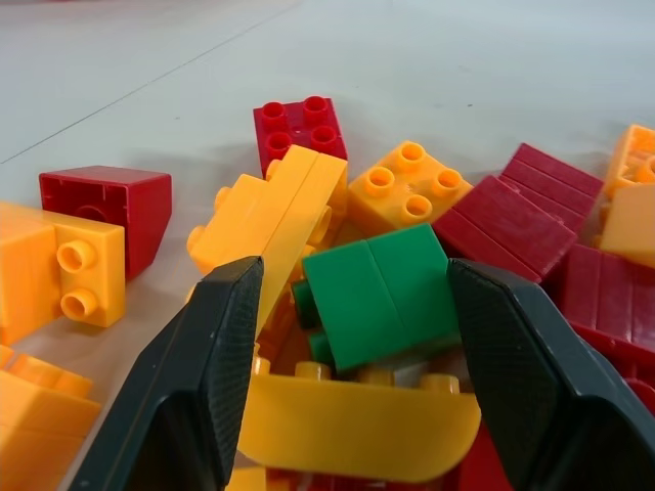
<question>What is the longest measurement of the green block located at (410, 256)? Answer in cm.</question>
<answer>3.3</answer>
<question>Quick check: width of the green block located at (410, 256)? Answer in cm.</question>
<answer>1.5</answer>
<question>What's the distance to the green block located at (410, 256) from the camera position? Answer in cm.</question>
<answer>10.6</answer>
